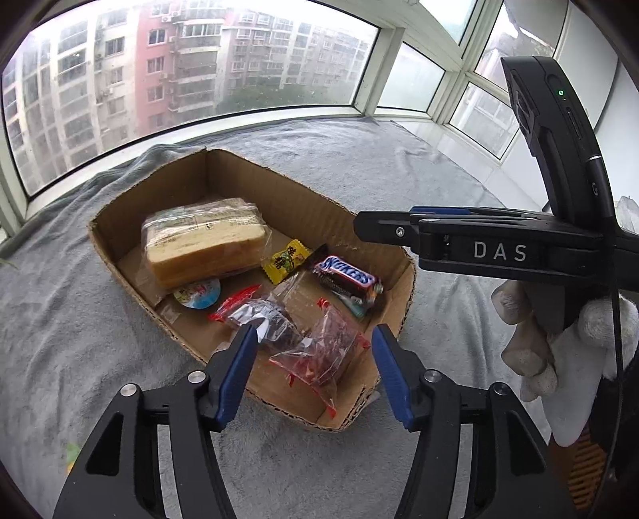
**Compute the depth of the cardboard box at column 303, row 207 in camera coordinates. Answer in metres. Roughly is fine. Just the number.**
0.24

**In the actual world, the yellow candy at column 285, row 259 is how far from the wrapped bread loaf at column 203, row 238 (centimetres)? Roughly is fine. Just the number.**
8

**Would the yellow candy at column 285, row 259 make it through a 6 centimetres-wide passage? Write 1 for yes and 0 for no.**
1

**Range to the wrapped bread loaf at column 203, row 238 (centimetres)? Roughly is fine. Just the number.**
18

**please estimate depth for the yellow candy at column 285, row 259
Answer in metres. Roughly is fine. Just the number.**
0.23

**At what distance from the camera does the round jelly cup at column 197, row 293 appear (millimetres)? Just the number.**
178

